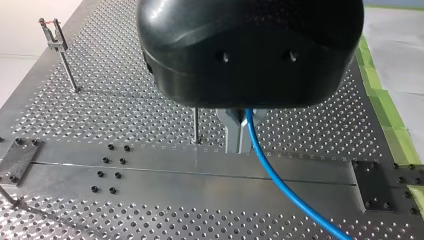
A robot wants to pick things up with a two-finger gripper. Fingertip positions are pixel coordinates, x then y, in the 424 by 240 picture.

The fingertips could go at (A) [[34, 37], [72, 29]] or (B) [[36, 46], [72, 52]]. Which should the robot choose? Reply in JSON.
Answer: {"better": "A", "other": "misses"}

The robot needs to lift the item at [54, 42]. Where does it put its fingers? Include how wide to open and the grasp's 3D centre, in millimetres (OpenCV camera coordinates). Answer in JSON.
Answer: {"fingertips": [[34, 32], [72, 36]], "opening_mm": 75, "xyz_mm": [-300, -172, 569]}

